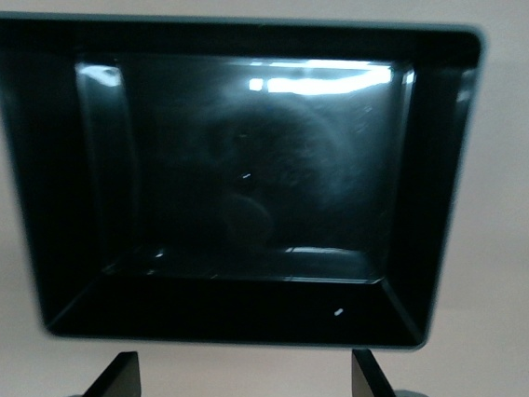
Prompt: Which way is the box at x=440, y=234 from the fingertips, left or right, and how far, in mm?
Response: Right by 143 mm

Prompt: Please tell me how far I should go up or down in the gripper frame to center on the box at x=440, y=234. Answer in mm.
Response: Up by 39 mm

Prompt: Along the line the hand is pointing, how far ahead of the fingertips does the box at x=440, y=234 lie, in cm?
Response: Approx. 11.7 cm

